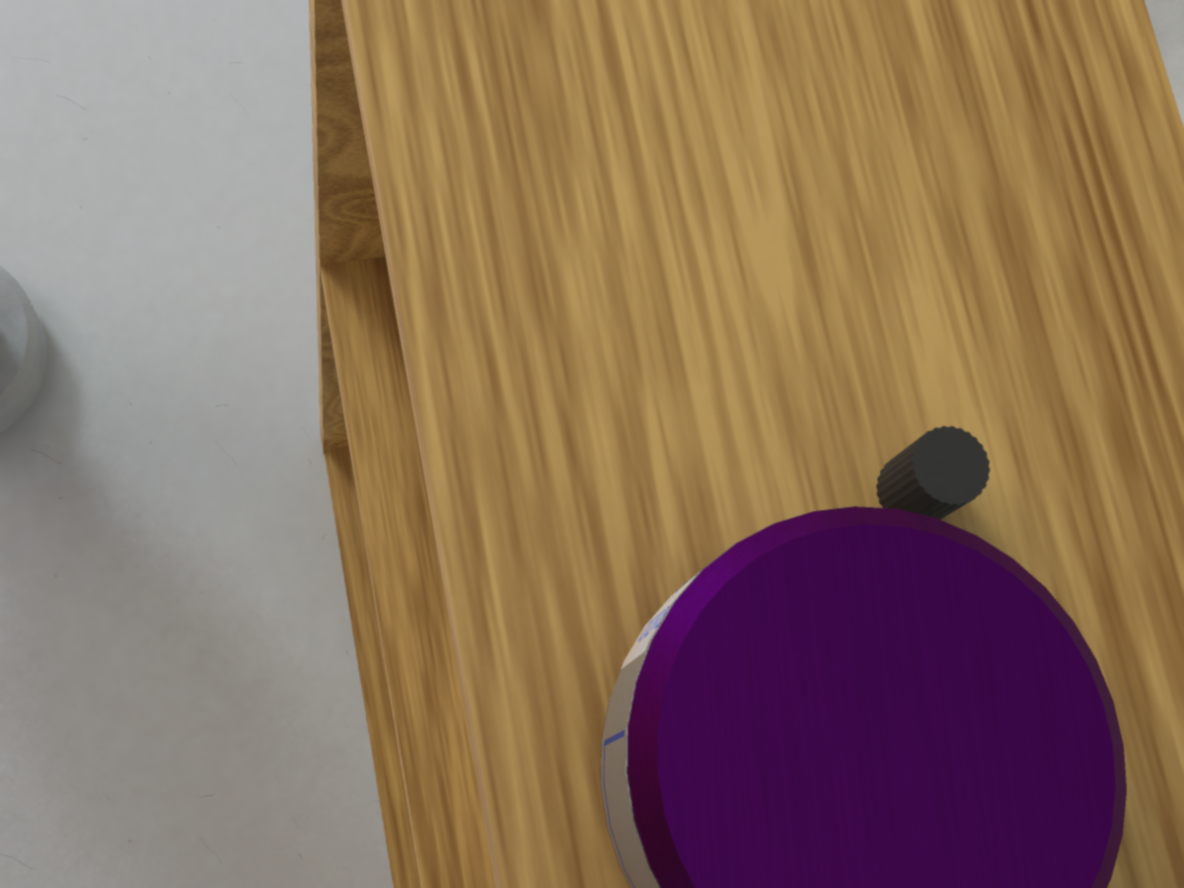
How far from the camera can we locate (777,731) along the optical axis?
252 millimetres

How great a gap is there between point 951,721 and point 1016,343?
0.093 m

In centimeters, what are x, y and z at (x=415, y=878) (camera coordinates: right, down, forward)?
(-8.4, 20.8, 75.1)

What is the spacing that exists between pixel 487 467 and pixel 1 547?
0.554 meters

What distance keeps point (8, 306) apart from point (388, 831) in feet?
1.037

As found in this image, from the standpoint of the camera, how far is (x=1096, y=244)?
12.81 inches

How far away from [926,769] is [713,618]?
42mm

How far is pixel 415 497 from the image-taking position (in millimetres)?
545

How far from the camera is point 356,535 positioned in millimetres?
791

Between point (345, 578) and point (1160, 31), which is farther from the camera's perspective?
point (1160, 31)

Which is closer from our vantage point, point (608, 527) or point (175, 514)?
point (608, 527)

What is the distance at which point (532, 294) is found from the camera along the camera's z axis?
0.993 feet

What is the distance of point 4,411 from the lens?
2.514ft

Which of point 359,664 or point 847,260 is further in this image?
point 359,664

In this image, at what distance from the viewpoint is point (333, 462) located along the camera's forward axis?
2.623 ft

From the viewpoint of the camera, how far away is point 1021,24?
337 millimetres

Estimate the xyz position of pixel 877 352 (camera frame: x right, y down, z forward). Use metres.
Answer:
(0.057, -0.018, 0.311)
